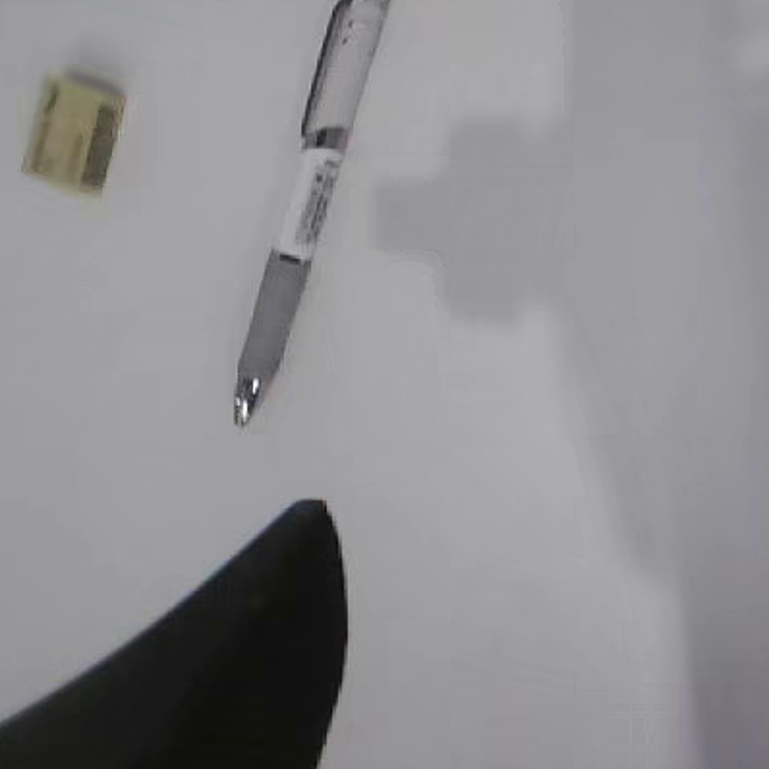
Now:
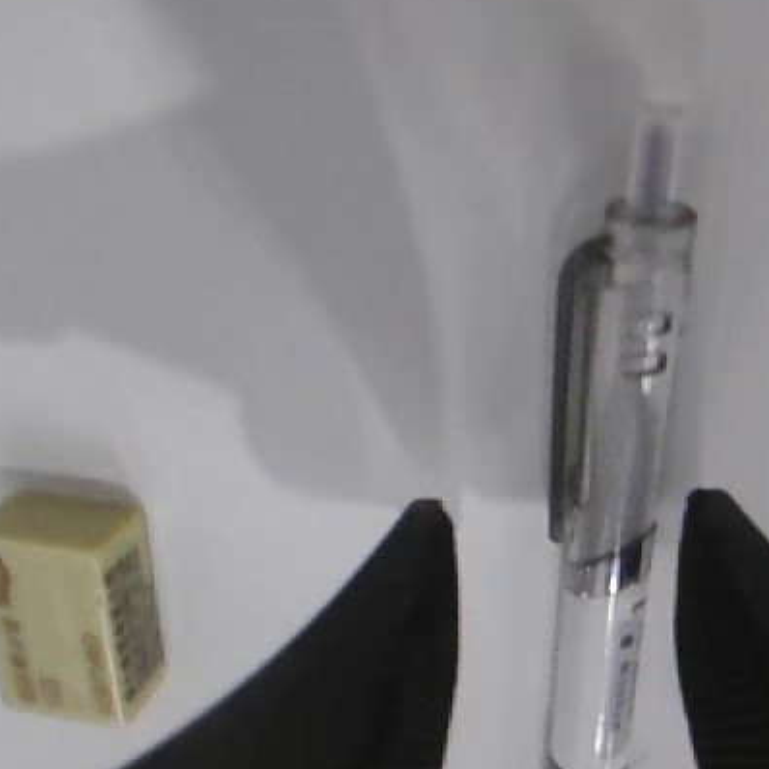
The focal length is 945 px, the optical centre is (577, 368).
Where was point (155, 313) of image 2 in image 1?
[166, 1]
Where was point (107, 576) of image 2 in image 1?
[100, 109]
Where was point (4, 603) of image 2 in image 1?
[47, 112]
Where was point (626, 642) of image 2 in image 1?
[318, 179]
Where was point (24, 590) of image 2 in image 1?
[60, 104]
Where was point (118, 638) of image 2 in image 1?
[92, 143]
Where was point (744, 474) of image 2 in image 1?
[392, 114]
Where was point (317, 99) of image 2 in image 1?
out of view
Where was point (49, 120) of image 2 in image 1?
out of view
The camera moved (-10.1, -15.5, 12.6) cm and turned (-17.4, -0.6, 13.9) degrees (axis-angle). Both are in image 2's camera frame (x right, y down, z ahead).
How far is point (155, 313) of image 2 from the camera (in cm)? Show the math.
In image 1: (166, 1)
Lens distortion: small
Without the rotation = (166, 1) rotated by (17.4, 0.6, -13.9) degrees = (-17, -241)
Shift in y = -241 - 313 = -554 px
Pixels from centre = -241 - 368 = -609 px
Depth = (focal length * move down - pixels from centre * move ahead) / shift = (945 * (-15.5) - (-609) * 12.6) / (-554) = (-14647.5 - (-7673.4)) / (-554) = -6974.1 / (-554) = 12.6 cm
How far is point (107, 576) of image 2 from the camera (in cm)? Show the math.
In image 1: (100, 109)
Lens distortion: small
Without the rotation = (100, 109) rotated by (17.4, 0.6, -13.9) degrees = (-36, -87)
Shift in y = -87 - 576 = -663 px
Pixels from centre = -87 - 368 = -455 px
Depth = (focal length * move down - pixels from centre * move ahead) / shift = (945 * (-15.5) - (-455) * 12.6) / (-663) = (-14647.5 - (-5733)) / (-663) = -8914.5 / (-663) = 13.4 cm
